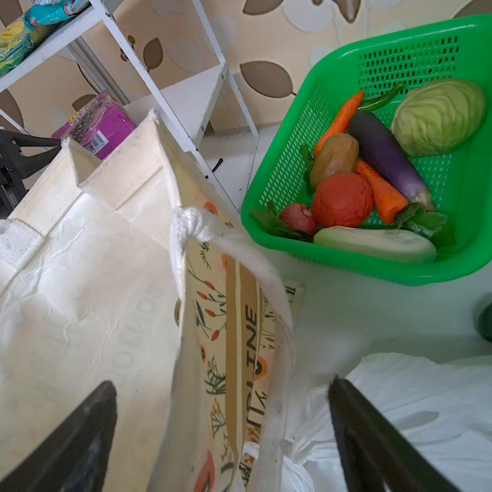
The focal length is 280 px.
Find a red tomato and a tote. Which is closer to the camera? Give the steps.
Red tomato: pixel (343, 193), depth ≈ 34.7 cm
Tote: pixel (119, 284), depth ≈ 30.8 cm
Comparison: 30.8 < 34.7
Closer: tote
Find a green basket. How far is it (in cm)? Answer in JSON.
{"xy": [477, 48], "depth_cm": 36.7}
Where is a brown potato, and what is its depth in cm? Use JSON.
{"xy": [338, 156], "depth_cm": 39.1}
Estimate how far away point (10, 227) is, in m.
0.234
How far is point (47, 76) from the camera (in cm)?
63.3
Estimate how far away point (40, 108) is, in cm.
62.9
